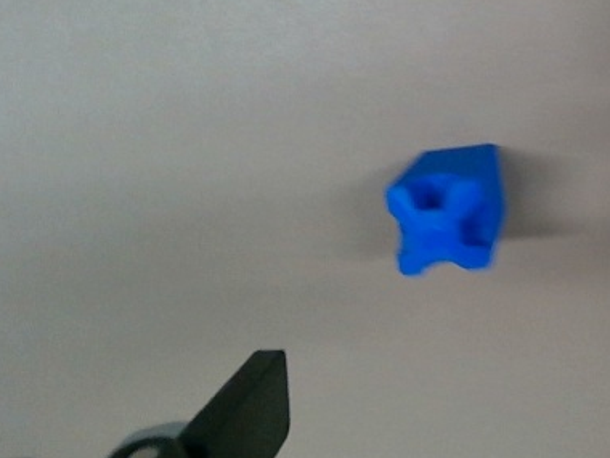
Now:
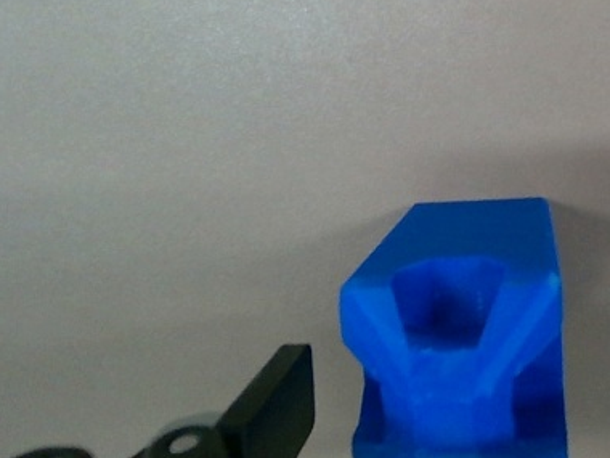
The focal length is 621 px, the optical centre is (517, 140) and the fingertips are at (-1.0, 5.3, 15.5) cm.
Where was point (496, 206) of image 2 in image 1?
[465, 150]
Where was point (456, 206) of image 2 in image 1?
[443, 151]
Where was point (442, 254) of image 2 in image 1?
[431, 173]
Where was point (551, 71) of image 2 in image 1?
[489, 74]
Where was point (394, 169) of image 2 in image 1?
[408, 134]
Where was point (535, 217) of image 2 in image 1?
[488, 154]
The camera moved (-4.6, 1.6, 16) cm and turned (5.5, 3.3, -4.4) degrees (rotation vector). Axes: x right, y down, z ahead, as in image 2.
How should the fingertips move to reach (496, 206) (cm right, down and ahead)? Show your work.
Match in image 1: (465, 150)
Lens distortion: small
Without the rotation = (465, 150) rotated by (-5.5, -3.3, 4.4) degrees = (425, 205)
Disparity in x = 425 − 496 = -71 px
Pixels from centre = 425 − 517 = -92 px
Depth = (focal length × move right − pixels from centre × move ahead) ÷ disparity = (621 × (-4.6) − (-92) × 16) ÷ (-71) = (-2856.6 − (-1472)) ÷ (-71) = -1384.6 ÷ (-71) = 19.5 cm
Right of the camera = (x − centre x) × depth ÷ focal length = (496 − 517) × 19.5 ÷ 621 = -0.7 cm
Down from the camera = (y − centre y) × depth ÷ focal length = (206 − 140) × 19.5 ÷ 621 = 2.1 cm
Offset = (right, down, depth) − fingertips = (-0.7, 2.1, 19.5) − (-1.0, 5.3, 15.5) = (0.3, -3.2, 4.0) cm
Between the fingers? no
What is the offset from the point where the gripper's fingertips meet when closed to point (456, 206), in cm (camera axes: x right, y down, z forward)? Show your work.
Match in image 1: (443, 151)
Lens distortion: small
Without the rotation = (443, 151) rotated by (-5.5, -3.3, 4.4) degrees = (403, 204)
Disparity in x = 403 − 456 = -53 px
Pixels from centre = 403 − 517 = -114 px
Depth = (focal length × move right − pixels from centre × move ahead) ÷ disparity = (621 × (-4.6) − (-114) × 16) ÷ (-53) = (-2856.6 − (-1824)) ÷ (-53) = -1032.6 ÷ (-53) = 19.5 cm
Right of the camera = (x − centre x) × depth ÷ focal length = (456 − 517) × 19.5 ÷ 621 = -1.9 cm
Down from the camera = (y − centre y) × depth ÷ focal length = (206 − 140) × 19.5 ÷ 621 = 2.1 cm
Offset = (right, down, depth) − fingertips = (-1.9, 2.1, 19.5) − (-1.0, 5.3, 15.5) = (-0.9, -3.2, 4.0) cm
Between the fingers? no
